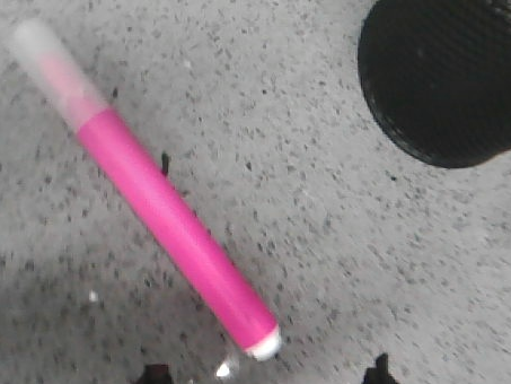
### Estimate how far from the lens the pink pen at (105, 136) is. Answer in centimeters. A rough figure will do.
The depth is 18 centimeters.

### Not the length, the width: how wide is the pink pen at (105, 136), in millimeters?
Maybe 15 millimeters.

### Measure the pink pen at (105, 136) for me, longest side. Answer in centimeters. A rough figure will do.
Approximately 14 centimeters.

